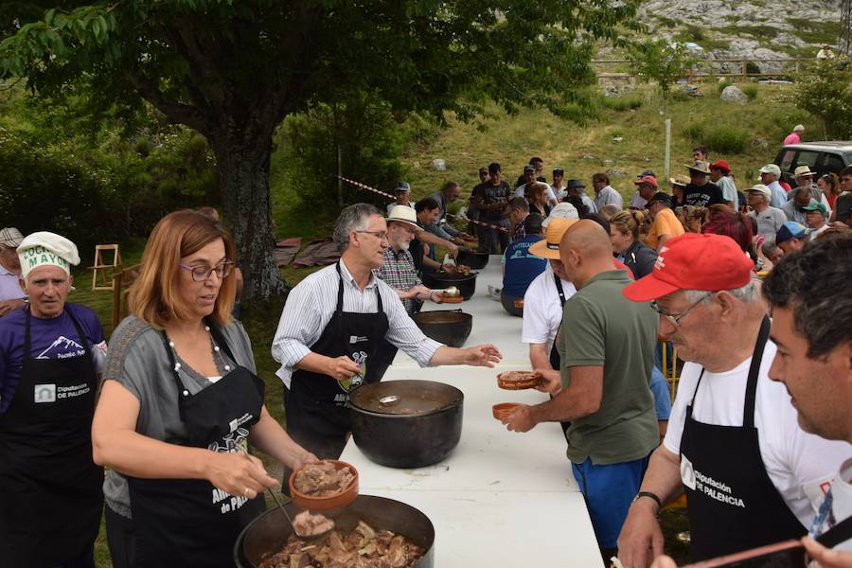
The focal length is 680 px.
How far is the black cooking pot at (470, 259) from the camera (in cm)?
781.2
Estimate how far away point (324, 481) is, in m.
2.20
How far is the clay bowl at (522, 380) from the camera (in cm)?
324.4
